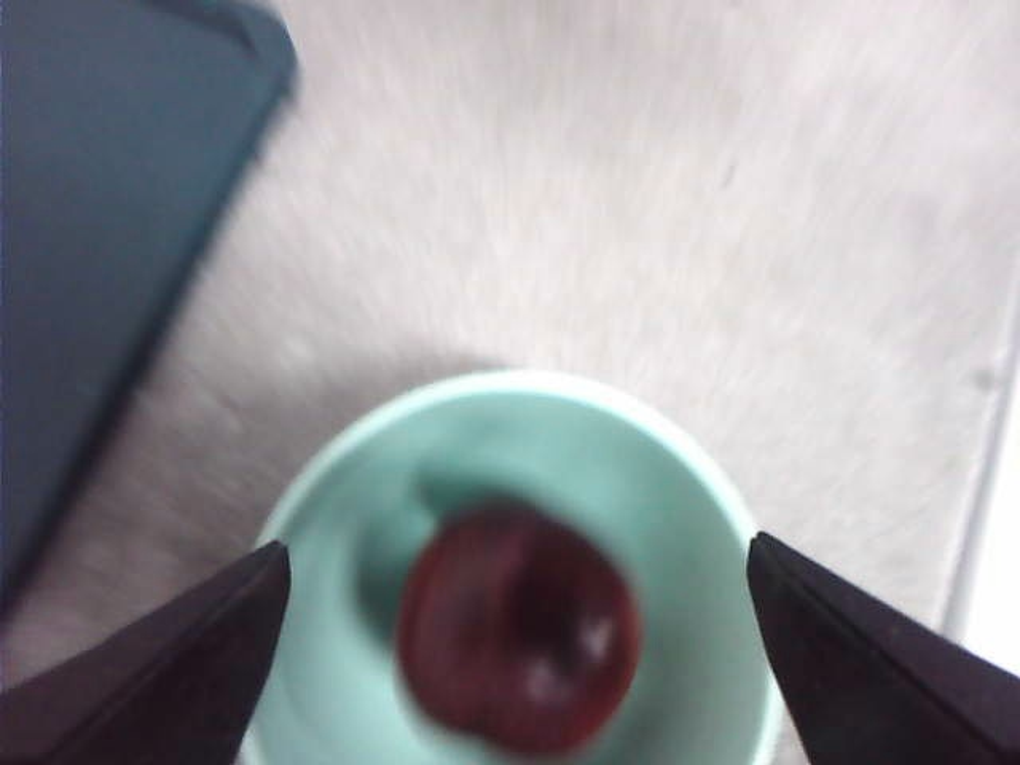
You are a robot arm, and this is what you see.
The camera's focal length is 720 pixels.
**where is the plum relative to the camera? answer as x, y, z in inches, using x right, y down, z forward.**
0.0, 2.1, 6.2

